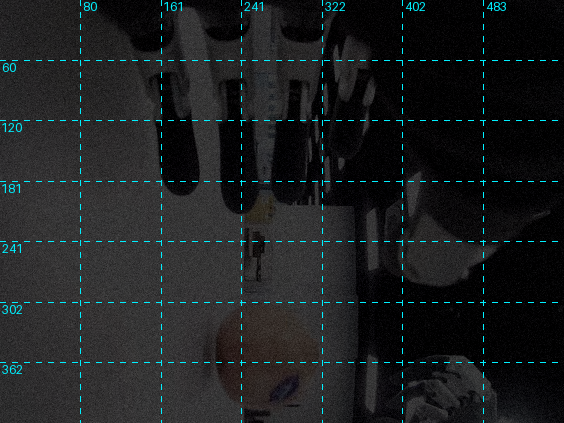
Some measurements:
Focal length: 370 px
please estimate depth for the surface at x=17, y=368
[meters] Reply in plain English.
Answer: The z-distance from the camera to the surface at x=17, y=368 is 0.049 metres.
